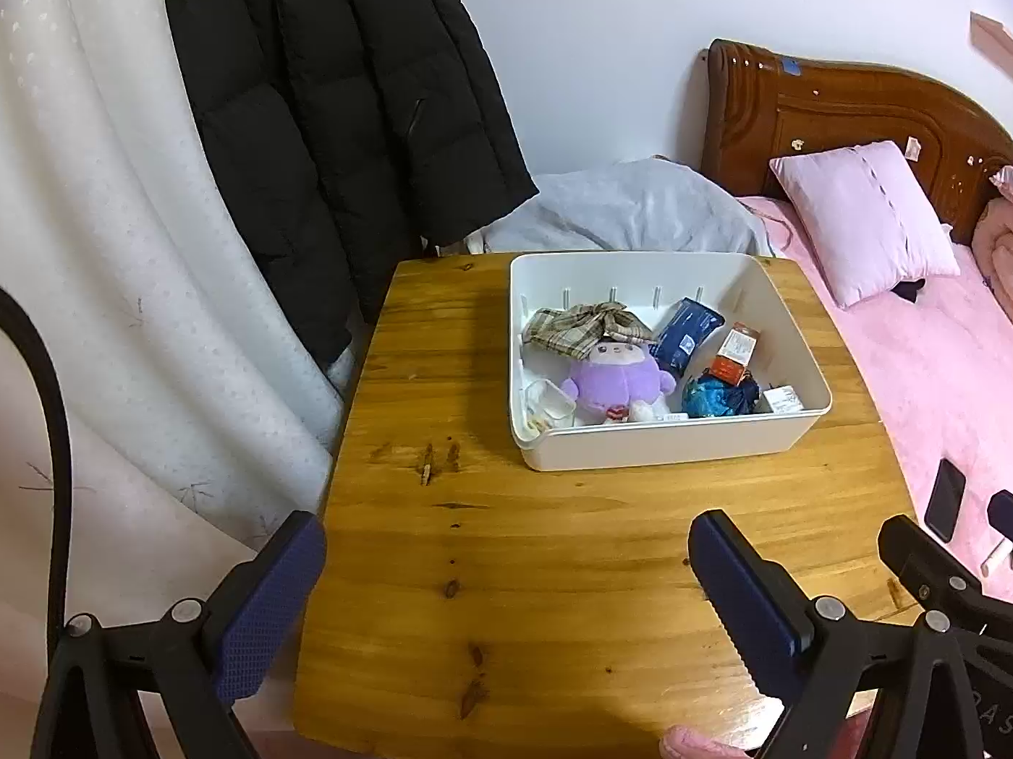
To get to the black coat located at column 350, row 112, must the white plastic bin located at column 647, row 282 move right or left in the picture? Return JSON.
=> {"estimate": "left"}
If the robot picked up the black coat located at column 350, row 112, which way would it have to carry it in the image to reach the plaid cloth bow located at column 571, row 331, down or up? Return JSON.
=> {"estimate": "down"}
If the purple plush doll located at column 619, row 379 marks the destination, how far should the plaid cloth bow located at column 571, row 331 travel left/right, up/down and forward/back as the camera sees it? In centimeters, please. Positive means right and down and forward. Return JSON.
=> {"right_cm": 4.0, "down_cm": 4.9, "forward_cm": -3.3}
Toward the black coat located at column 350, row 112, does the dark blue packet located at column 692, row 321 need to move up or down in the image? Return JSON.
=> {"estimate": "up"}
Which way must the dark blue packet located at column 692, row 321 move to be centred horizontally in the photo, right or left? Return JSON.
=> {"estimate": "left"}
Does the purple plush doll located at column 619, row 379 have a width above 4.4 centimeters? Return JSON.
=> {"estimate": true}
